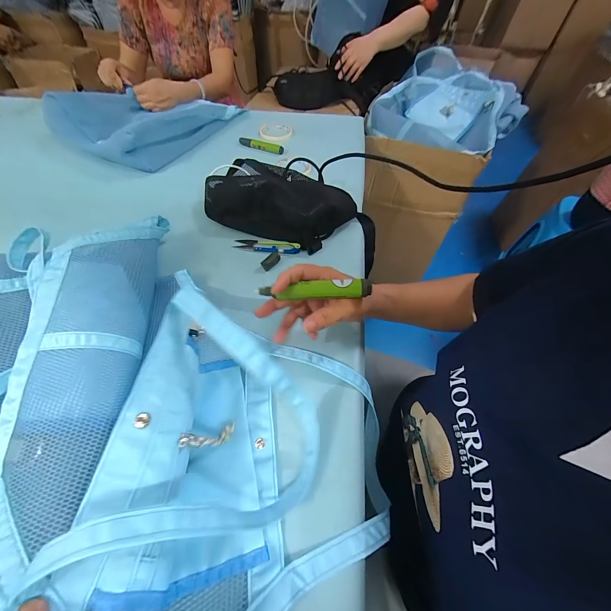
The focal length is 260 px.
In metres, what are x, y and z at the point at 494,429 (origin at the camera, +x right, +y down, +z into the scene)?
(0.147, 0.096, 0.205)

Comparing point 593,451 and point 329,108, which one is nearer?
point 593,451

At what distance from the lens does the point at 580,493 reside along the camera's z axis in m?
0.150

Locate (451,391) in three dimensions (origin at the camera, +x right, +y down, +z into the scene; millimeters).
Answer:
(138, 81, 248)

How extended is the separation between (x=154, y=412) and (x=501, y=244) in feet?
5.532

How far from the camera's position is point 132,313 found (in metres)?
0.322

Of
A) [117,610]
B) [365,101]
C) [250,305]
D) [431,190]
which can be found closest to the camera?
[117,610]

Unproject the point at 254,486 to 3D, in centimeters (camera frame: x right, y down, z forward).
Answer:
(-5.0, 17.5, 25.5)

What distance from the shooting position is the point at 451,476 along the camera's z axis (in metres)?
0.223

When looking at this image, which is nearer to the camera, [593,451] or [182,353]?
[593,451]

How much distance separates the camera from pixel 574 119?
3.625 ft

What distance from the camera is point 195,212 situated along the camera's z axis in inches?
20.59

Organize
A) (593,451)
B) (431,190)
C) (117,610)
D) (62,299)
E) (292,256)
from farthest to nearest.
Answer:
(431,190) → (292,256) → (62,299) → (117,610) → (593,451)

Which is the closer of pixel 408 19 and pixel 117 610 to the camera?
pixel 117 610

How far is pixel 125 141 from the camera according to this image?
0.546 meters

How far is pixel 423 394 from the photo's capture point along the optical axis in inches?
11.44

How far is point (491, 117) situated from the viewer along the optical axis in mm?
794

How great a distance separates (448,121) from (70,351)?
114.3 centimetres

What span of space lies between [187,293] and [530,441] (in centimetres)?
29.3

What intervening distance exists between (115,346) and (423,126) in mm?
976

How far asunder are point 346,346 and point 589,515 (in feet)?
0.790

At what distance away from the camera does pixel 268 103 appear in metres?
1.019

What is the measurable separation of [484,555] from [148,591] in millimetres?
233
